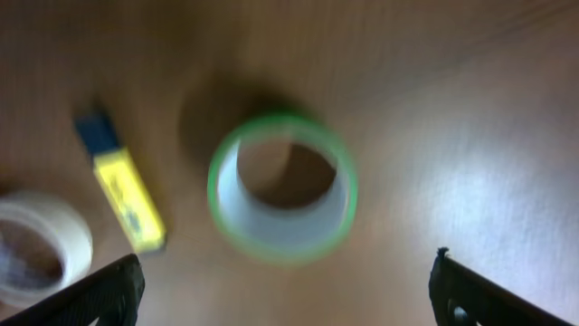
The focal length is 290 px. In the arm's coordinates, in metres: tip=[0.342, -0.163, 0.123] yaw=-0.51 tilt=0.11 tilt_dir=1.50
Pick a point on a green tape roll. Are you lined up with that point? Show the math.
Green tape roll: at (284, 240)
Going straight down, the gripper lands at: (296, 152)
Offset right in the picture ≈ -0.006 m
Offset up in the picture ≈ -0.049 m
Picture right, in the arm's axes = (cos(yaw), sin(yaw)) = (cos(-0.51), sin(-0.51)) = (0.873, -0.488)
Picture up, in the arm's axes = (-sin(yaw), cos(yaw)) = (0.488, 0.873)
Move = offset right · picture right + offset up · picture up = -0.006 · (0.873, -0.488) + (-0.049) · (0.488, 0.873) = (-0.029, -0.040) m
Target = tip + move = (0.342, -0.163) + (-0.029, -0.040) = (0.313, -0.203) m
Length of the move = √((-0.029)² + (-0.040)²) = 0.049 m
Lined up (within 0.02 m)? 0.049 ≥ 0.02, so no
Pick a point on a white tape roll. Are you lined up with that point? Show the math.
White tape roll: at (33, 209)
Going straight down, the gripper lands at: (296, 152)
Offset right in the picture ≈ -0.219 m
Offset up in the picture ≈ -0.053 m
Picture right, in the arm's axes = (cos(yaw), sin(yaw)) = (cos(-0.51), sin(-0.51)) = (0.873, -0.488)
Picture up, in the arm's axes = (-sin(yaw), cos(yaw)) = (0.488, 0.873)
Move = offset right · picture right + offset up · picture up = -0.219 · (0.873, -0.488) + (-0.053) · (0.488, 0.873) = (-0.217, 0.061) m
Target = tip + move = (0.342, -0.163) + (-0.217, 0.061) = (0.125, -0.102) m
Length of the move = √((-0.217)² + 0.061²) = 0.225 m
Lined up (within 0.02 m)? 0.225 ≥ 0.02, so no
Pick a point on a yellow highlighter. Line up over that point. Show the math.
Yellow highlighter: at (113, 167)
Going straight down, the gripper lands at: (296, 152)
Offset right in the picture ≈ -0.133 m
Offset up in the picture ≈ -0.009 m
Picture right, in the arm's axes = (cos(yaw), sin(yaw)) = (cos(-0.51), sin(-0.51)) = (0.873, -0.488)
Picture up, in the arm's axes = (-sin(yaw), cos(yaw)) = (0.488, 0.873)
Move = offset right · picture right + offset up · picture up = -0.133 · (0.873, -0.488) + (-0.009) · (0.488, 0.873) = (-0.121, 0.057) m
Target = tip + move = (0.342, -0.163) + (-0.121, 0.057) = (0.221, -0.106) m
Length of the move = √((-0.121)² + 0.057²) = 0.134 m
Lined up to begin with (within 0.02 m)? 0.134 ≥ 0.02, so no
